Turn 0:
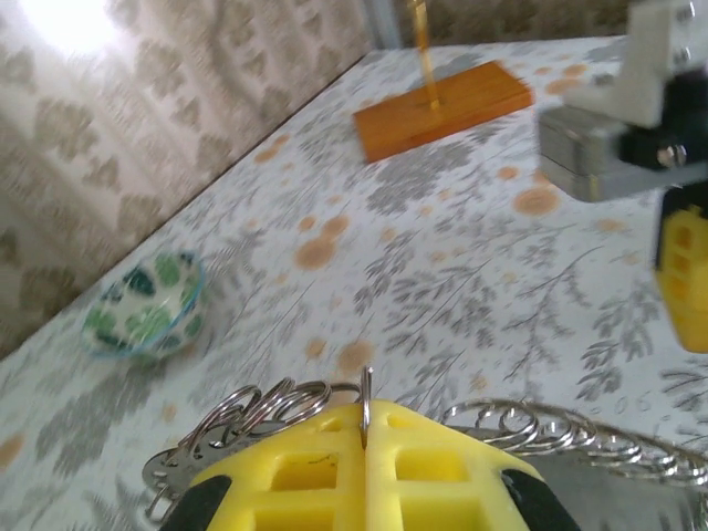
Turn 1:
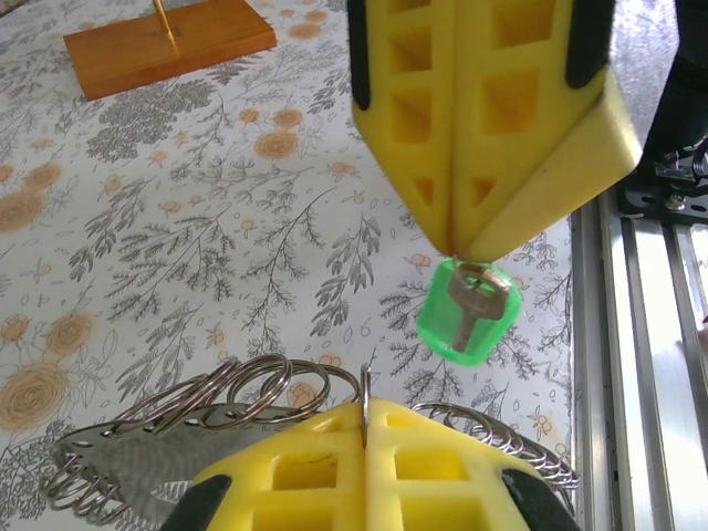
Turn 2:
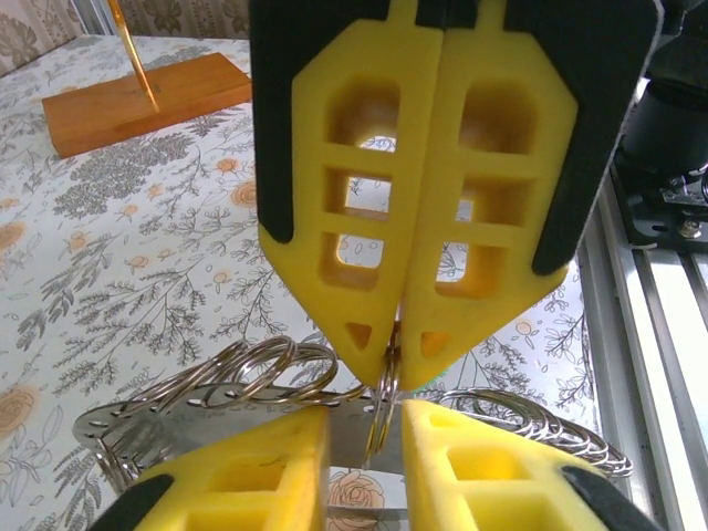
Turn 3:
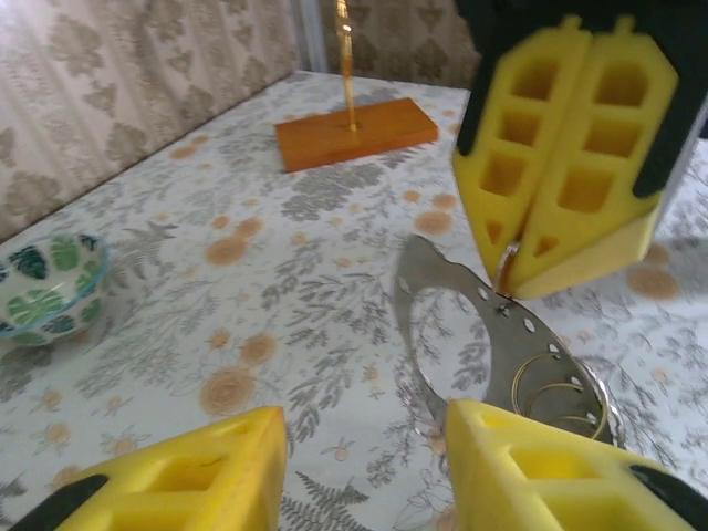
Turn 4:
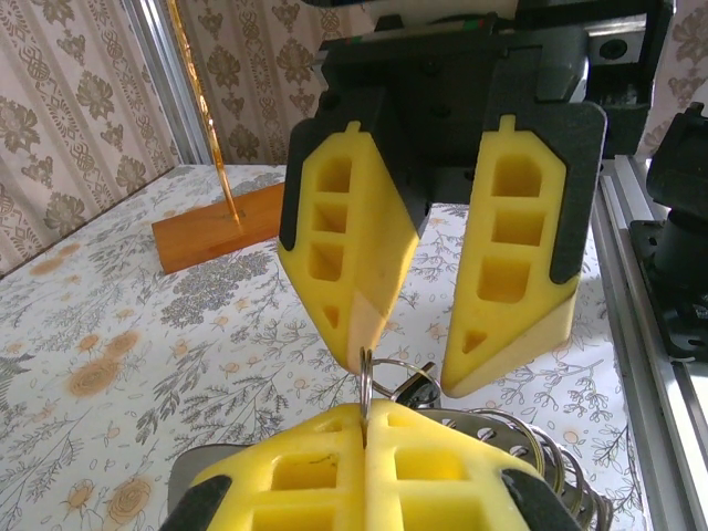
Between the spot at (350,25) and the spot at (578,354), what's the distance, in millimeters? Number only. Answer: 555
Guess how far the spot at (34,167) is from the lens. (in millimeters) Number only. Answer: 596
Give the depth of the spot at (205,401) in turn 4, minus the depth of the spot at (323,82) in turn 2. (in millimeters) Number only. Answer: 289
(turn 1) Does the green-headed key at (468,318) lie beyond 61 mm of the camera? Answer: yes
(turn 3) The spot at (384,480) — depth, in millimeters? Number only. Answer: 268
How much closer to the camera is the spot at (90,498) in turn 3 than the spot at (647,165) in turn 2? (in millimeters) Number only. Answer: 273
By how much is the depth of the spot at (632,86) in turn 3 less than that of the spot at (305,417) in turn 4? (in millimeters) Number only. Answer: 229
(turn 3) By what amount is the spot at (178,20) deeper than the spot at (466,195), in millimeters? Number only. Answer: 519
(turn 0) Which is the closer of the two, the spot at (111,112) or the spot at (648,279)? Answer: spot at (648,279)
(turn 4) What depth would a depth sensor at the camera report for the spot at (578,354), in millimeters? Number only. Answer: 342
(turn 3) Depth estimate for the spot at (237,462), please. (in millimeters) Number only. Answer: 68
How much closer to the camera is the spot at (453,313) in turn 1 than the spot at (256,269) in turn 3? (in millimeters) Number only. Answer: 319
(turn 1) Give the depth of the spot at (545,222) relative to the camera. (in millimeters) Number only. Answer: 86
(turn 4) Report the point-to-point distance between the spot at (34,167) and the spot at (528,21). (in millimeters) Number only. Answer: 697
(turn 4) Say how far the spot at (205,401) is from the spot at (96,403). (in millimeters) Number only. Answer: 97
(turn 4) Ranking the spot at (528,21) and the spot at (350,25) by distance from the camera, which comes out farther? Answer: spot at (350,25)
